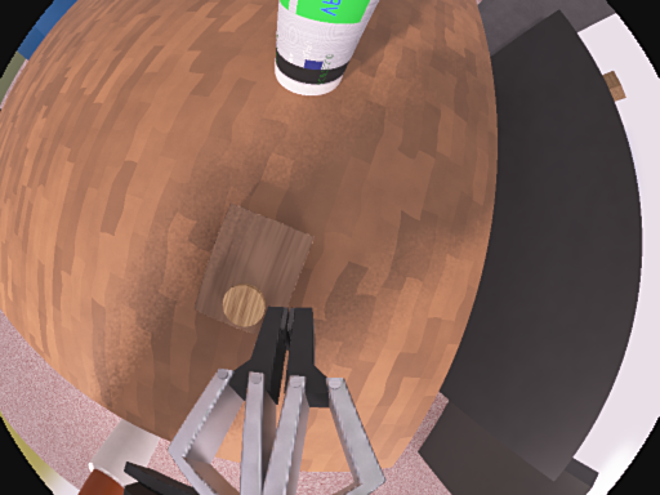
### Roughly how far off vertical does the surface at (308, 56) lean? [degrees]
0°

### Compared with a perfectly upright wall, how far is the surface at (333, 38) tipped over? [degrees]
0°

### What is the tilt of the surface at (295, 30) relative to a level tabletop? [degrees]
90°

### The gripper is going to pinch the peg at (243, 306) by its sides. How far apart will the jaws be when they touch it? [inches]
1 in

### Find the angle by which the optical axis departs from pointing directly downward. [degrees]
12°

